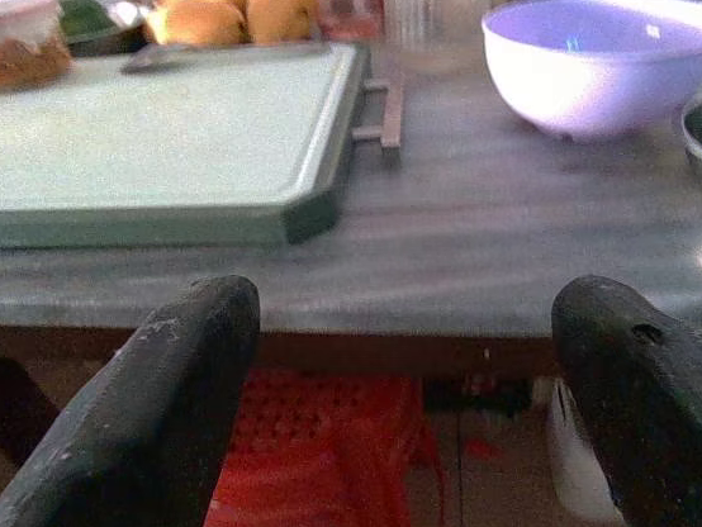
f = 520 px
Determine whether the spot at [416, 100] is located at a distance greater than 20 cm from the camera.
yes
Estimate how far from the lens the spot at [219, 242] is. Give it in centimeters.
Approximately 26.1 cm.
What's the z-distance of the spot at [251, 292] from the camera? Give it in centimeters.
10.0 cm.
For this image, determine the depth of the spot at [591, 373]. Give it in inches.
3.3 in.
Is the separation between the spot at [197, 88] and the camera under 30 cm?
no
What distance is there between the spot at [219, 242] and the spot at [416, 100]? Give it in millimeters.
The distance is about 206 mm.
